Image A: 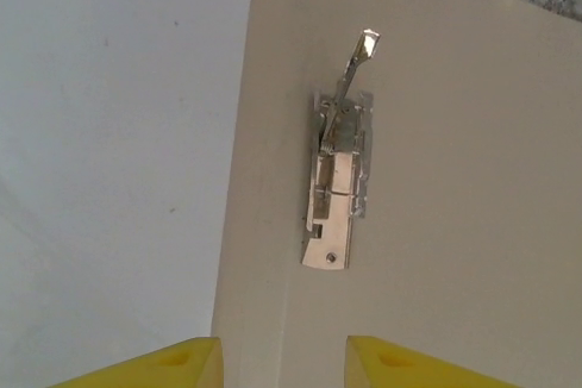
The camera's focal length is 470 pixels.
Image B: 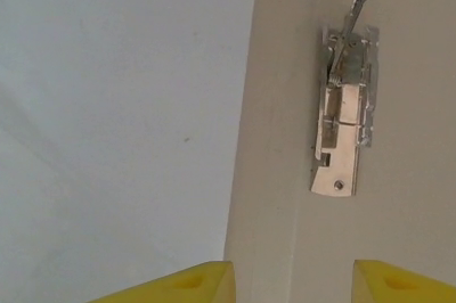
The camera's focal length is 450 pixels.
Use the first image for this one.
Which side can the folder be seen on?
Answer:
Right
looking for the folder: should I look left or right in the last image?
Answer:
Right
